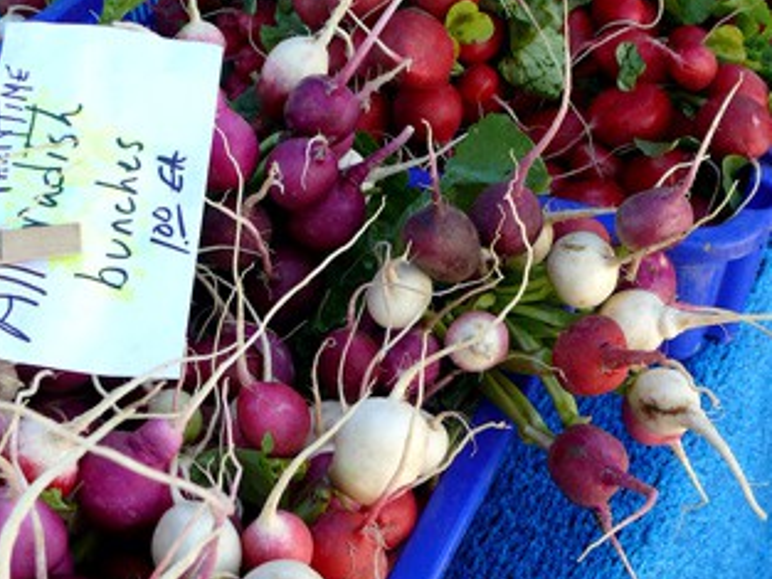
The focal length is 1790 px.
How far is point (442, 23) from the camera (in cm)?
83.1
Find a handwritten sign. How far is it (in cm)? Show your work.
Position in the image: (102, 181)
Opposite edges: (67, 368), (117, 28)
Span in pixels = sqrt((117 - 67)^2 + (368 - 28)^2) = 344 px
True span: about 12.7 cm
Depth = focal length * true span / span in pixels = 1790 * 12.7 / 344 = 66.1 cm
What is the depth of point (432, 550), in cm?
65.3
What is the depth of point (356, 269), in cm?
72.6
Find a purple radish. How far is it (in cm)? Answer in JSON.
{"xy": [28, 540], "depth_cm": 57.5}
